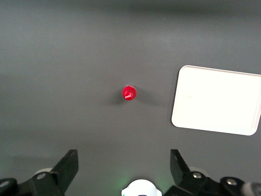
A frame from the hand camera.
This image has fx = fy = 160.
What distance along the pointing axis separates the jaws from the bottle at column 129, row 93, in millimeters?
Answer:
343 millimeters
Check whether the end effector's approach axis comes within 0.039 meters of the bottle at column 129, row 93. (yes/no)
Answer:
Yes
